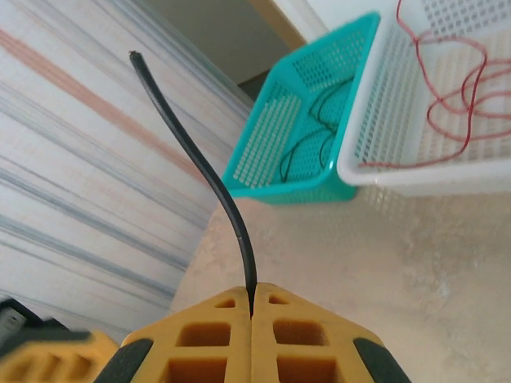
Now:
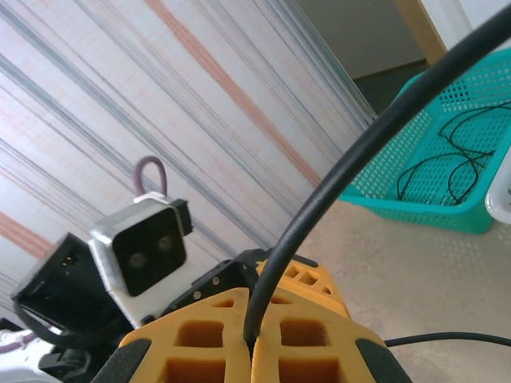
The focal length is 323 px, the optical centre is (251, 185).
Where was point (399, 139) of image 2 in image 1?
[274, 125]
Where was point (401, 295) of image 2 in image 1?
[294, 277]
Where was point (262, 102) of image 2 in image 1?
[134, 112]
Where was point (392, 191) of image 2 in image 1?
[275, 176]
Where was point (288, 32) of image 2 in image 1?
[148, 36]
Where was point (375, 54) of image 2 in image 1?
[264, 53]
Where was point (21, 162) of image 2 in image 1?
out of view
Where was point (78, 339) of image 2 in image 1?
moved
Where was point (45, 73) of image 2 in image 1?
out of view
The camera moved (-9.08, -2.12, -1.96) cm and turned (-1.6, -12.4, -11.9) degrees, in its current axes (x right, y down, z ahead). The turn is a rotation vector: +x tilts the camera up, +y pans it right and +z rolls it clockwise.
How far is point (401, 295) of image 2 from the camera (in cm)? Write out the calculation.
In image 1: (294, 277)
Lens distortion: small
Corrected for the turn = (294, 277) rotated by (1.6, 12.4, 11.9) degrees = (347, 286)
Disparity in x = 347 - 401 = -54 px
Pixels from centre = 347 - 251 = 96 px
Depth = (focal length * move right - pixels from centre * move ahead) / disparity = (323 * (-9.08) - 96 * (-1.96)) / (-54) = (-2932.84 - (-188.16)) / (-54) = -2744.68 / (-54) = 50.8 cm
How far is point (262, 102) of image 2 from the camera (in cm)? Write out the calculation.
In image 1: (134, 112)
Lens distortion: small
Corrected for the turn = (134, 112) rotated by (1.6, 12.4, 11.9) degrees = (225, 91)
Disparity in x = 225 - 262 = -37 px
Pixels from centre = 225 - 251 = -26 px
Depth = (focal length * move right - pixels from centre * move ahead) / disparity = (323 * (-9.08) - (-26) * (-1.96)) / (-37) = (-2932.84 - 50.96) / (-37) = -2983.8 / (-37) = 80.6 cm
